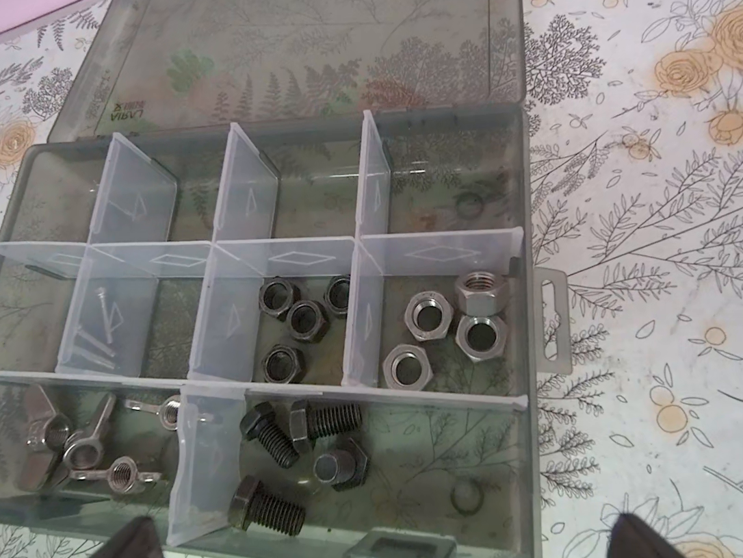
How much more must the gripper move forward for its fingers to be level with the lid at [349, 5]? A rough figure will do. About 0.31 metres
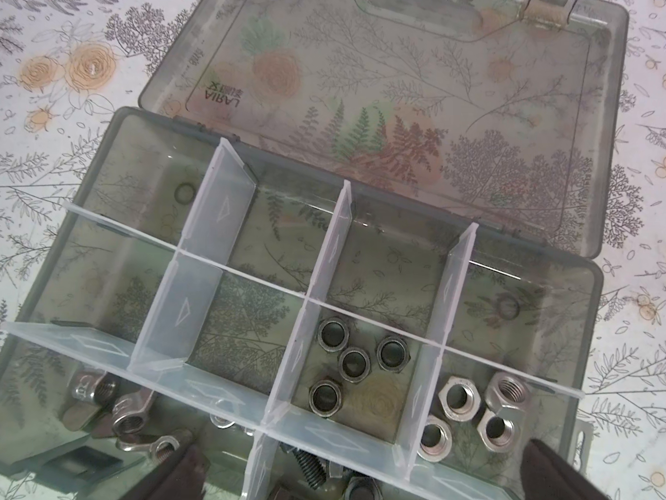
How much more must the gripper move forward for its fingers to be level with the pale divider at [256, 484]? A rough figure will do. About 0.04 metres
